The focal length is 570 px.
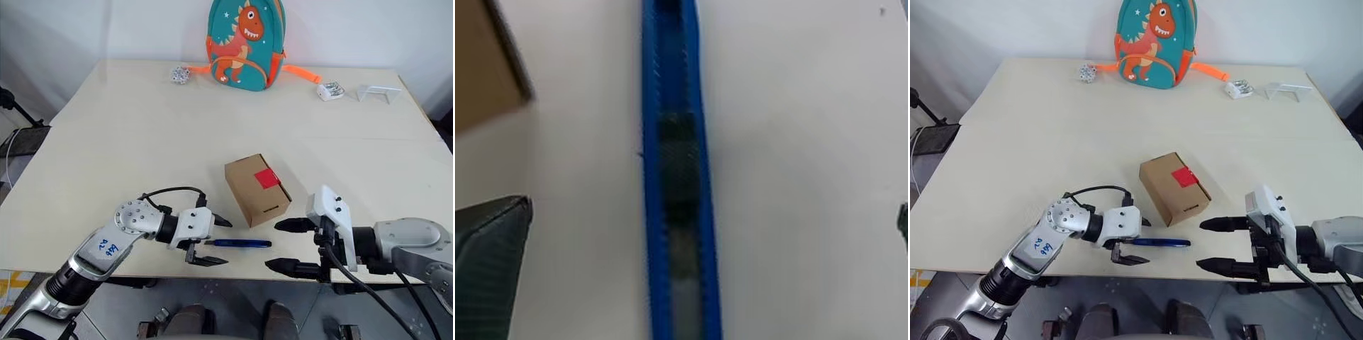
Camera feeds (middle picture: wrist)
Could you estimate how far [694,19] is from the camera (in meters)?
0.18

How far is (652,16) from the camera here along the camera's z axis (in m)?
0.18

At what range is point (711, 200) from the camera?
152 mm

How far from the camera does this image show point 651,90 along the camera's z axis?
0.17 metres

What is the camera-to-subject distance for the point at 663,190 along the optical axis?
0.15 m

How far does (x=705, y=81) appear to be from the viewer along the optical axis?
178 mm
